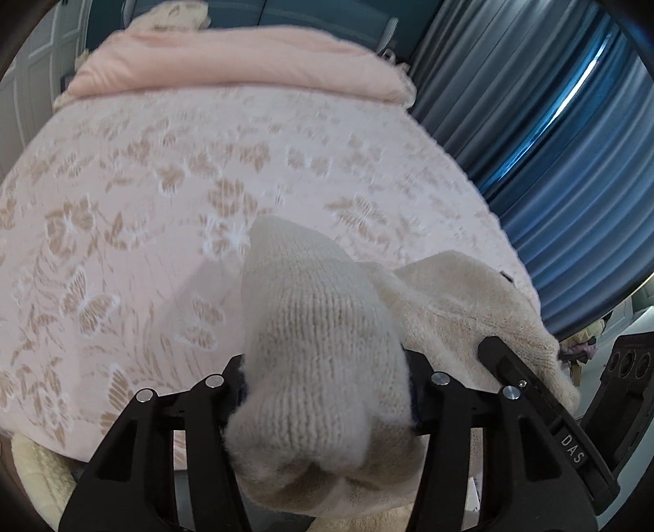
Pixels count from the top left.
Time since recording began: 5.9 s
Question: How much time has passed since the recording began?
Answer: 5.9 s have passed since the recording began.

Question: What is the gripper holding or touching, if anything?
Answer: It is holding a soft cream knitted item between its black jaws.

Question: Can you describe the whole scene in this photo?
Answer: A wide-angle view shows a bed with a pale pink bedspread patterned with flowers and butterflies, and a plain peach-pink roll of fabric near the headboard. Blue curtains hang on the right. In the foreground, a black gripper is at a cream knitted item.

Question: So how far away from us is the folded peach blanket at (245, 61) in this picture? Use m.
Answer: 0.688 m

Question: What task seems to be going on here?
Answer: A cream knitted item is being handled with a gripper by a bed, perhaps to move it or fold it.

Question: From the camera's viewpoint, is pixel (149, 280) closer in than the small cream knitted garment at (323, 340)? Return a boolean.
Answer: false

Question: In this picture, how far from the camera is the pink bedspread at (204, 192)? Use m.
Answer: 0.419 m

